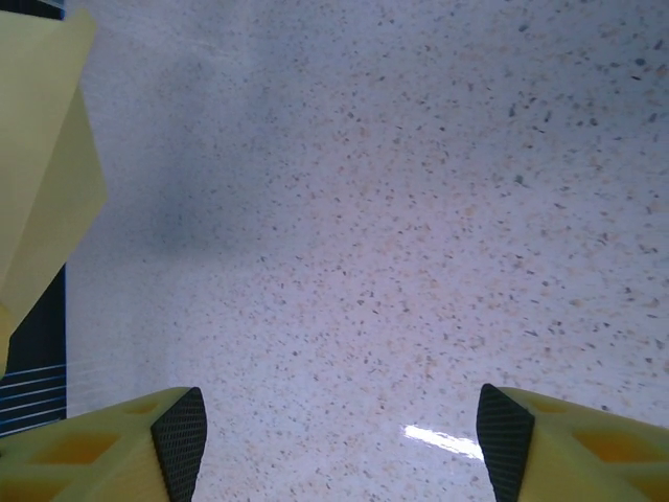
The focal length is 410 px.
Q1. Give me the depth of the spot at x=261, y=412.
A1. Close to 31.1 centimetres.

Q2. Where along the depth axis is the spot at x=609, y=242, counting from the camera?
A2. Around 16.0 centimetres.

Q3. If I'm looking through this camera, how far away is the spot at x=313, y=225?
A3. The camera is 27.2 centimetres from the spot at x=313, y=225.

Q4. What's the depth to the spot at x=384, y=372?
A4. Around 23.4 centimetres.

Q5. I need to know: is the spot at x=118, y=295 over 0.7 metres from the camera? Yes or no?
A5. no

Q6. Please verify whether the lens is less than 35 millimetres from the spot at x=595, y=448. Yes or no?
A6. no

